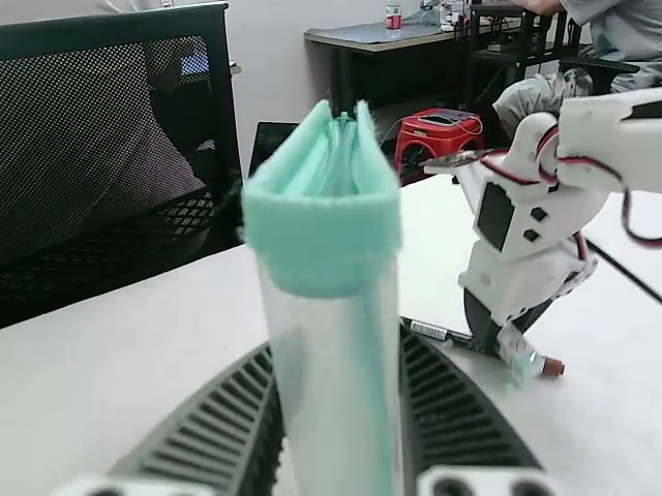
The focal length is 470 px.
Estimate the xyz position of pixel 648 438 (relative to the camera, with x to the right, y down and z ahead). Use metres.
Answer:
(0.176, 0.106, 0.259)

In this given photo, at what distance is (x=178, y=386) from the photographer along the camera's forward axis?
311 mm

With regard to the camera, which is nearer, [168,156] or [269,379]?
[269,379]

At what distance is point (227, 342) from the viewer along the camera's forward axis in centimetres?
34.1

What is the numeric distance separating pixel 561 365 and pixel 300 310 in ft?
0.87

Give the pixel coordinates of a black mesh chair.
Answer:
[103, 154]

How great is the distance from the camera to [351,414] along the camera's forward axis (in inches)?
3.94

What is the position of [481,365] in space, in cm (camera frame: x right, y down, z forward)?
(9.9, 7.7, 30.9)

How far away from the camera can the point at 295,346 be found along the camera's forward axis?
94 mm

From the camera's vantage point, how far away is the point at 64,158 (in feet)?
2.11

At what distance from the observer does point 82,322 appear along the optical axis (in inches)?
14.69

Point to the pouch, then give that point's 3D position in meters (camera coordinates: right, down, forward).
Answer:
(331, 269), at (0.000, 0.003, 0.079)

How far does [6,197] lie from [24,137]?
0.294 ft

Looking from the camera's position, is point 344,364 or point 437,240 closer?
point 344,364

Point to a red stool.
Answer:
(441,130)

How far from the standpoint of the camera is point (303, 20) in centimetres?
209.5

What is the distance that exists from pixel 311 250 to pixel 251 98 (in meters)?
2.25

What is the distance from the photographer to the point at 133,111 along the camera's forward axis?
0.66 m

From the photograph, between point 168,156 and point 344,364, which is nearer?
point 344,364

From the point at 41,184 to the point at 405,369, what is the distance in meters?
0.69
